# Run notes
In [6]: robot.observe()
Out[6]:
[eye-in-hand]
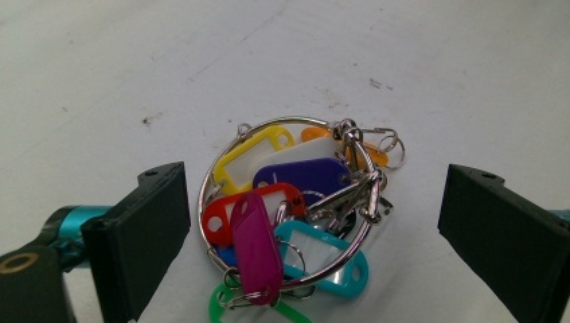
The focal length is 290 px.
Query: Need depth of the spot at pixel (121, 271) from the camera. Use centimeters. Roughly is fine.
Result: 6 cm
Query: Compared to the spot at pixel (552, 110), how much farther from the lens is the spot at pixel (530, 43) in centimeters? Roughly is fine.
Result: 3 cm
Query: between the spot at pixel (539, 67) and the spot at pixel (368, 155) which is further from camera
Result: the spot at pixel (539, 67)
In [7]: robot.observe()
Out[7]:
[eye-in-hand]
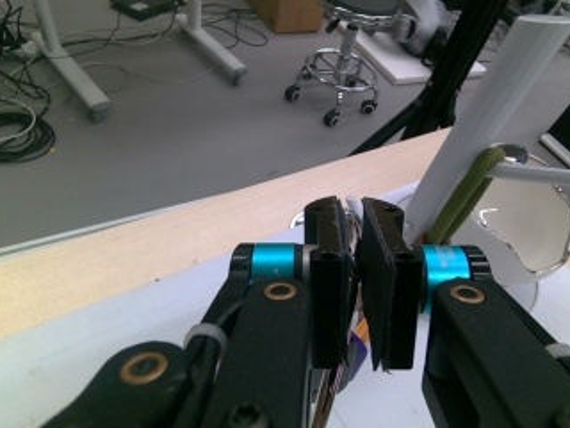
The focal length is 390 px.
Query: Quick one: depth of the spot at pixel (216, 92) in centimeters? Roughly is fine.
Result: 159 cm
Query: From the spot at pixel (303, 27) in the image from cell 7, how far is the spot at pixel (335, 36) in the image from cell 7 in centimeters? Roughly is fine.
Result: 21 cm
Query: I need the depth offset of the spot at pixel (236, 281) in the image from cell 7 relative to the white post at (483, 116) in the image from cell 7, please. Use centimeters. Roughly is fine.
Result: -8 cm
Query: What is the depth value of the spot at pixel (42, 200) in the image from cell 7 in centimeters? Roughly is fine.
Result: 113 cm
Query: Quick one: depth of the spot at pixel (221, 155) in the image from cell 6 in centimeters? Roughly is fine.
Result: 15 cm
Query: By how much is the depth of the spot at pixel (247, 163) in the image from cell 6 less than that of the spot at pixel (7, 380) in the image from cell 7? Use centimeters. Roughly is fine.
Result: 12 cm
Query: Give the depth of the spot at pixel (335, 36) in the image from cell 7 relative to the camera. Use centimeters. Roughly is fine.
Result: 213 cm
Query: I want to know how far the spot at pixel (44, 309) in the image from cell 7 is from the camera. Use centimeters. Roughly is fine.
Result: 31 cm
